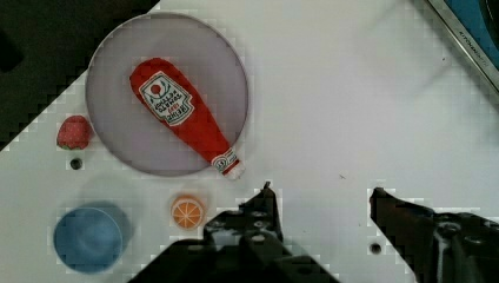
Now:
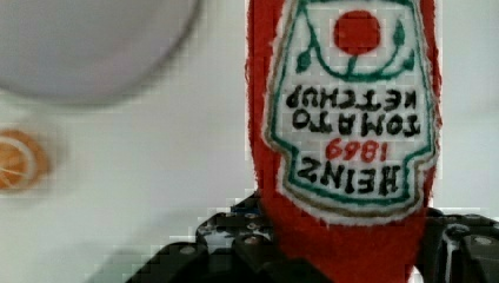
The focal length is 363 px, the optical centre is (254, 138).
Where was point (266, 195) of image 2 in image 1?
moved
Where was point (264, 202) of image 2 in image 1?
moved
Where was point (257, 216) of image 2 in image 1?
on the gripper
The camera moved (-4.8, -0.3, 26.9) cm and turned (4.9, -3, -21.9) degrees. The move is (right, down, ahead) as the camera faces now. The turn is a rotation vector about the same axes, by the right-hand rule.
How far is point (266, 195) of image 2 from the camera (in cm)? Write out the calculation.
Match in image 1: it moved, so can't triangulate
Estimated depth ≈ 12.0 cm
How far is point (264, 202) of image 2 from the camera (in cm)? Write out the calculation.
Match in image 1: it moved, so can't triangulate
Estimated depth ≈ 12.1 cm
